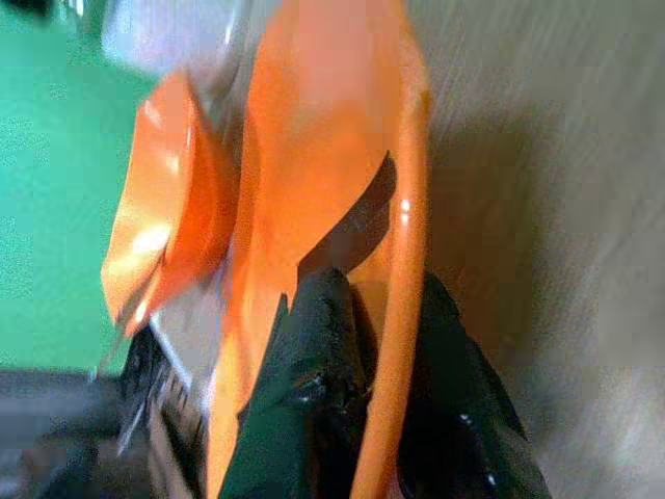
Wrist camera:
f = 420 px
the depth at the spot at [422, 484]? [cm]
6.0cm.
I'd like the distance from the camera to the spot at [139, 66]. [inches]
13.0in.
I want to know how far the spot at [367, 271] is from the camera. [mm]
87mm.
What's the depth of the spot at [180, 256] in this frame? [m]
0.246m.
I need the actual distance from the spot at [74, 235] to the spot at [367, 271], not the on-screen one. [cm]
44.9cm.
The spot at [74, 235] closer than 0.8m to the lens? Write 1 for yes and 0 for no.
1
